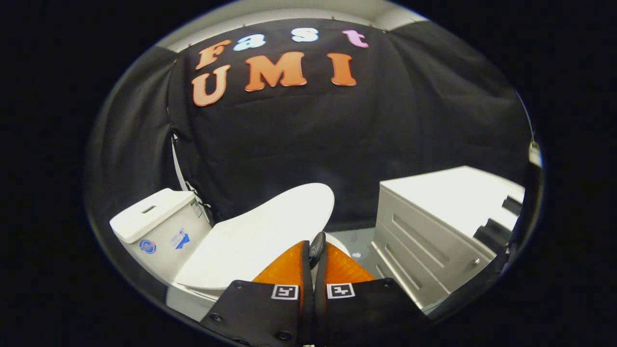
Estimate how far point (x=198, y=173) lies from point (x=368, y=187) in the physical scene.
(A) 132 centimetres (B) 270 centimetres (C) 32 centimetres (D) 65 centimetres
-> A
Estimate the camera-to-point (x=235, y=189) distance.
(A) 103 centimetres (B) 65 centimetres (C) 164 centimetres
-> A
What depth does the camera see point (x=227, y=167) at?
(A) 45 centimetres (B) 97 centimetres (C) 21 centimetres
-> B
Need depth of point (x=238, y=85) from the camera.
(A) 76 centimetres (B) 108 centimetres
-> A
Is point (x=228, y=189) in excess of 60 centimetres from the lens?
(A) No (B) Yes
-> B
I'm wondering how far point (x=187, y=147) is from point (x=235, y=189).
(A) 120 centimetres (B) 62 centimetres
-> B
